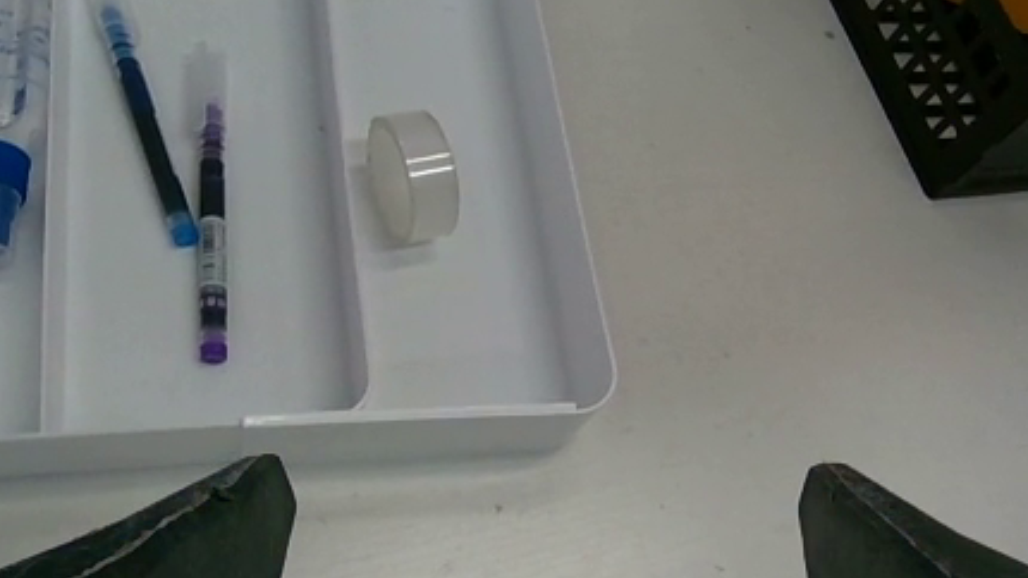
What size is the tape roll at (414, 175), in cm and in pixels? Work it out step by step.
Physical span ~ 5.0 cm
Edge pixels: (401, 112), (427, 239)
Apparent span = sqrt((427 - 401)**2 + (239 - 112)**2) = 130 px
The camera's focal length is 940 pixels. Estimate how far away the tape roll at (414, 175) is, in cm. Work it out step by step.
Distance = focal length * physical span / apparent span = 940 * 5.0 / 130 = 36.2 cm
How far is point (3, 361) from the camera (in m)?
0.321
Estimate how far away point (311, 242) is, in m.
0.377
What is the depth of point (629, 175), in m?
0.453
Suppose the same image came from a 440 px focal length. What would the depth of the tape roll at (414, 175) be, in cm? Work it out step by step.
Distance = focal length * physical span / apparent span = 440 * 5.0 / 130 = 16.9 cm
